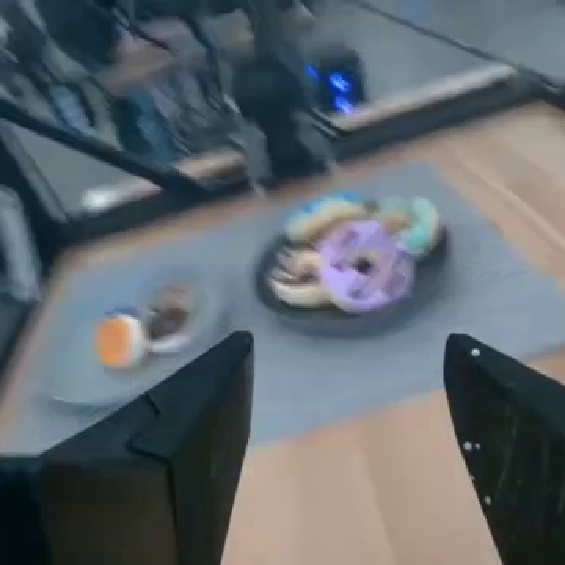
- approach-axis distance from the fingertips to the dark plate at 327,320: 31.0 centimeters.
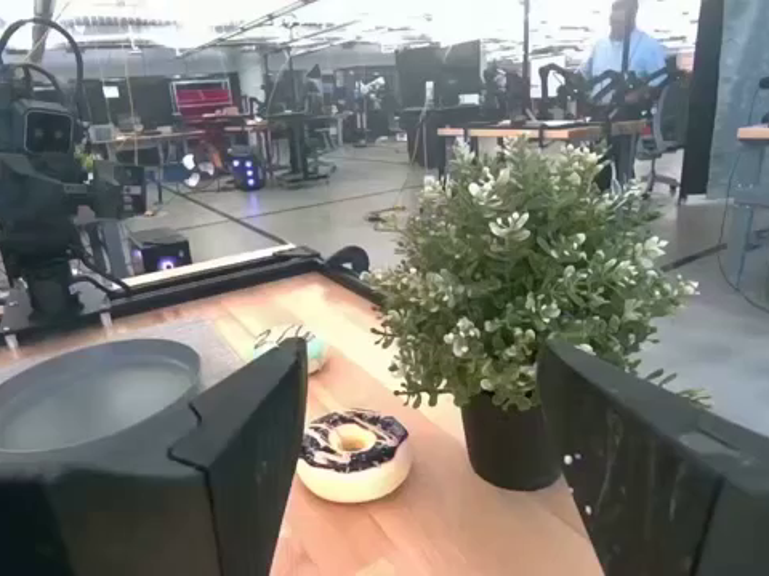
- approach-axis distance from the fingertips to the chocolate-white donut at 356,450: 19.9 centimeters.
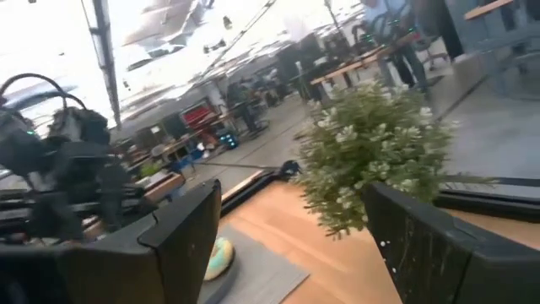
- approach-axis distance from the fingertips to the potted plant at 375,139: 14.7 centimeters.
